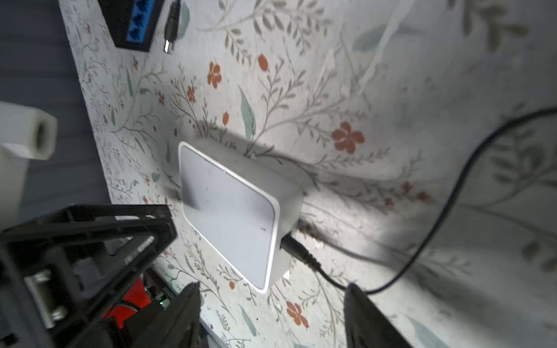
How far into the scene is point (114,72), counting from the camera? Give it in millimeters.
284mm

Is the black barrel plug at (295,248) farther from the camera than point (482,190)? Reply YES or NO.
YES

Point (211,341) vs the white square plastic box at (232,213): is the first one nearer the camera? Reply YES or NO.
NO

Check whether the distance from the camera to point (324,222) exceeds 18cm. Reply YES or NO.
NO

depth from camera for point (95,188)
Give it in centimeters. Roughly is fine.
50cm

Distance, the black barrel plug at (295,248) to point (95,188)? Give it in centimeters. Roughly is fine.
58cm

